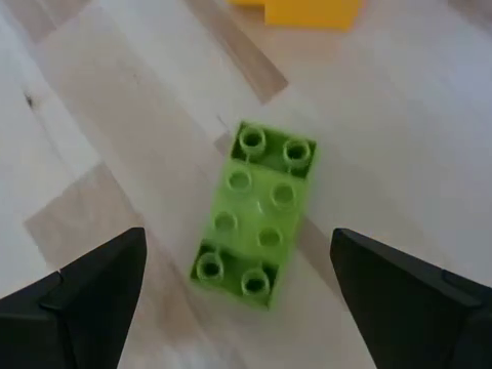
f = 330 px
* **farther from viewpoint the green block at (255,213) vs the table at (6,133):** the table
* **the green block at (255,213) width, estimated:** 3.2 centimeters
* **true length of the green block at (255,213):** 6.2 centimeters
